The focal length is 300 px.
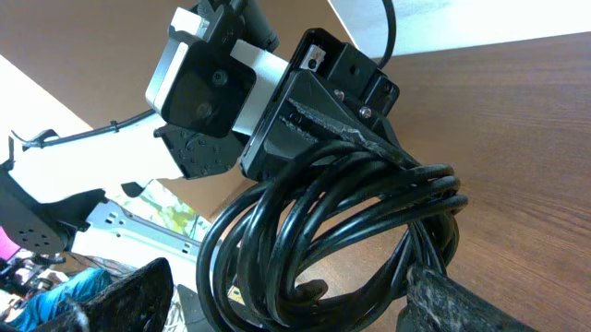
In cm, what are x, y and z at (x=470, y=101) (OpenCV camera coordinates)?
(37.3, -13.4, 62.5)

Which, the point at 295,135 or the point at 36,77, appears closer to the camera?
the point at 295,135

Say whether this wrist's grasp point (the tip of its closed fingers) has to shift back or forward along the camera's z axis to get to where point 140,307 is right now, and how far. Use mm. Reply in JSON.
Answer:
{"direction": "back", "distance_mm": 20}

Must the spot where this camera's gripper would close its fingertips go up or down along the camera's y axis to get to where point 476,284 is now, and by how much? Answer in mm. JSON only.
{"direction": "down", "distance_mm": 120}

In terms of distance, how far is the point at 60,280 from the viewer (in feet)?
6.163

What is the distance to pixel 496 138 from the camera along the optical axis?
0.523m

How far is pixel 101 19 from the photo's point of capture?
0.756 m

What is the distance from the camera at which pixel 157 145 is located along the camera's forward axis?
27.8 cm

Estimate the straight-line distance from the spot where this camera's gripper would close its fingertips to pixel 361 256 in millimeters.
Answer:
464

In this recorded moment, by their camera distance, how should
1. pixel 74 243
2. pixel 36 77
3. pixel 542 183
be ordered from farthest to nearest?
pixel 36 77 > pixel 542 183 > pixel 74 243

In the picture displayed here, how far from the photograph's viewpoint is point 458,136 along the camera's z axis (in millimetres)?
580

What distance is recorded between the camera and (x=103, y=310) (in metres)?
0.062

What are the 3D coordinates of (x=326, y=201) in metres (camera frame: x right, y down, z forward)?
(0.011, 0.011, 0.096)

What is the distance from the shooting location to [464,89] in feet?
2.173

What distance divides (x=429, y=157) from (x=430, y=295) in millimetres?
560

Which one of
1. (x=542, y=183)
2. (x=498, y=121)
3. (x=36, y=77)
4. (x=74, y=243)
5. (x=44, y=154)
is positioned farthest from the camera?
(x=36, y=77)

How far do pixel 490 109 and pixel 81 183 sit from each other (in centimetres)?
67.3

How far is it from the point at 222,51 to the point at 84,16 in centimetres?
82.9

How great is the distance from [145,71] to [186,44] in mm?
800

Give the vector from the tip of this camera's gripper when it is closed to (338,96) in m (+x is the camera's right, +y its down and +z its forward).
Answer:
(0.025, -0.072, 0.066)

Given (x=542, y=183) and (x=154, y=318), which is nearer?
(x=154, y=318)

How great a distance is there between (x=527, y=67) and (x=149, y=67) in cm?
90.1

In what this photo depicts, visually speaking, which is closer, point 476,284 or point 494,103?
point 476,284

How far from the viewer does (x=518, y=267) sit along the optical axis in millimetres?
371

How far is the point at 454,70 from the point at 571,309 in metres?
0.579

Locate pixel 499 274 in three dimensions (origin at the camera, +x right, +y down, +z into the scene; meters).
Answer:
(0.263, 0.139, 0.379)

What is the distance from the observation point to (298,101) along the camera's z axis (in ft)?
0.522
